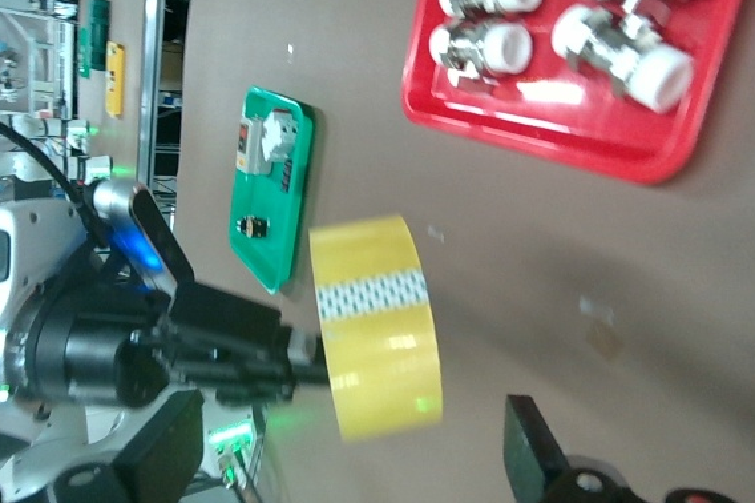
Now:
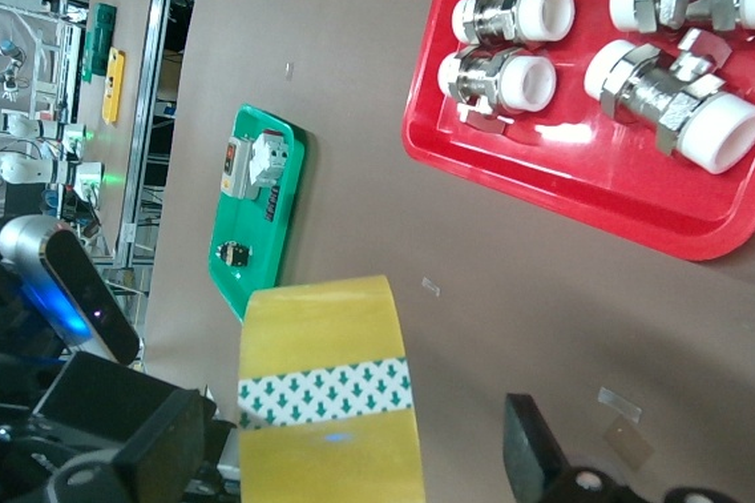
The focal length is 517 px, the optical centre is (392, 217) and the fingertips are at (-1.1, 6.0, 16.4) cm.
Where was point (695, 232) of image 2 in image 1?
[645, 161]
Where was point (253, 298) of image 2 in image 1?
[312, 237]
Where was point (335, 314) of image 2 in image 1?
[371, 244]
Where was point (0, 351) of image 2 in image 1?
[102, 283]
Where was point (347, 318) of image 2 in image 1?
[379, 246]
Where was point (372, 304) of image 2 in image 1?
[395, 236]
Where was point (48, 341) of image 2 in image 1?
[129, 275]
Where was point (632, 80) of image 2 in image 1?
[590, 40]
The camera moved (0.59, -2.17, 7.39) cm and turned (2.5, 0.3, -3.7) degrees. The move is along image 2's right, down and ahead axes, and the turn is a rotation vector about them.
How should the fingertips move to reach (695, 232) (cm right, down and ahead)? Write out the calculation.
Same point in image 1: (645, 161)
Lens distortion: small
With the camera's turn undone = (645, 161) rotated by (-2.5, -0.3, 3.7) degrees = (643, 200)
Parallax in x = 643 - 695 = -52 px
Pixels from centre = 643 - 392 = 251 px
Depth = (focal length · move right - pixels from centre · move ahead) / parallax = (517 · 0.59 - 251 · 7.39) / (-52) = (305.03 - 1854.89) / (-52) = -1549.86 / (-52) = 29.8 cm
Right of the camera ≈ 17.7 cm
Down from the camera ≈ 0.8 cm
From the fingertips = (right, down, depth) - fingertips = (17.7, 0.8, 29.8) - (-1.1, 6.0, 16.4) = (18.8, -5.2, 13.4) cm
Between the fingers? no
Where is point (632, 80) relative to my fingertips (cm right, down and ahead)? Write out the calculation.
Same point in image 1: (590, 40)
Lens distortion: small
With the camera's turn undone = (590, 40) rotated by (-2.5, -0.3, 3.7) degrees = (594, 78)
Parallax in x = 594 - 632 = -38 px
Pixels from centre = 594 - 392 = 202 px
Depth = (focal length · move right - pixels from centre · move ahead) / parallax = (517 · 0.59 - 202 · 7.39) / (-38) = (305.03 - 1492.78) / (-38) = -1187.75 / (-38) = 31.3 cm
Right of the camera = (x - centre x) · depth / focal length = (632 - 392) · 31.3 / 517 = 14.5 cm
Down from the camera = (y - centre y) · depth / focal length = (80 - 217) · 31.3 / 517 = -8.3 cm
From the fingertips = (right, down, depth) - fingertips = (14.5, -8.3, 31.3) - (-1.1, 6.0, 16.4) = (15.6, -14.3, 14.9) cm
Between the fingers? no
